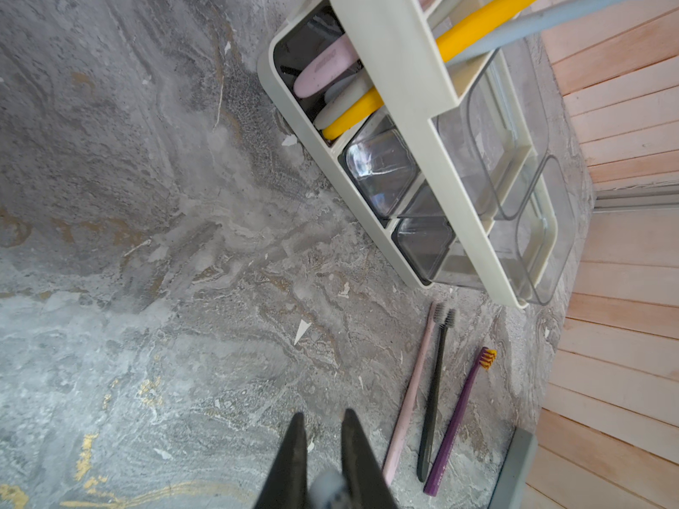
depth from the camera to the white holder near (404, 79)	123 mm
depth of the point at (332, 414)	240 mm
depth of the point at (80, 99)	134 mm
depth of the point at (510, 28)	125 mm
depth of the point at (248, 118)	184 mm
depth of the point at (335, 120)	184 mm
